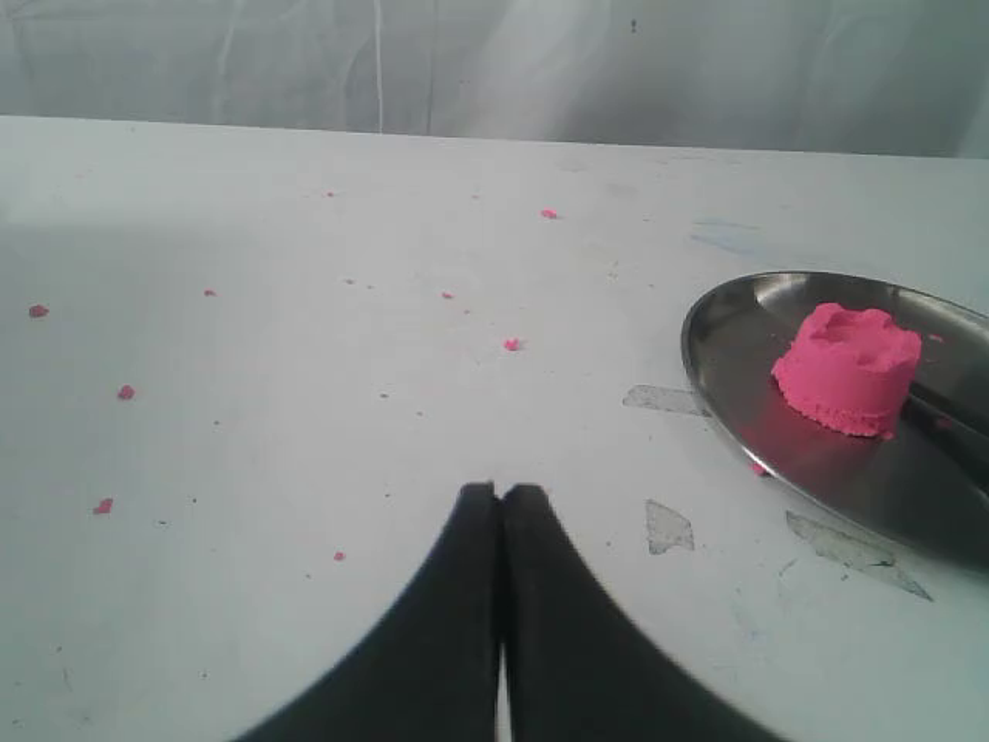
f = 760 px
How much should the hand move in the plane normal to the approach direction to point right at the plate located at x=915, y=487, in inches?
It's 8.2in right and 5.2in down.
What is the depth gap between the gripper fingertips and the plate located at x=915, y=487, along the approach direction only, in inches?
I'd say 9.1in.
